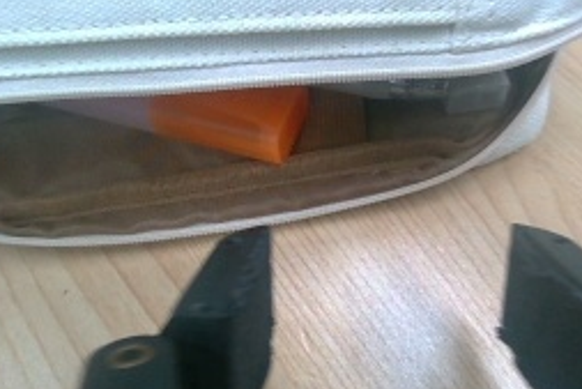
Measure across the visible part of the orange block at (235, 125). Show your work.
Real size ≈ 4.4 cm
Edges: (152, 125), (302, 125)
Apparent size = 302 − 152 = 150 px
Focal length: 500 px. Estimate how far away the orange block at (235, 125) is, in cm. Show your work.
Depth = focal length × real size / apparent size = 500 × 4.4 / 150 = 14.7 cm
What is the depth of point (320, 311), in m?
0.14
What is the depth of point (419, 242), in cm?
14.3
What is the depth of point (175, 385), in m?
0.06
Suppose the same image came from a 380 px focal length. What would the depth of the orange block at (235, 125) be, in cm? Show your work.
Depth = focal length × real size / apparent size = 380 × 4.4 / 150 = 11.1 cm
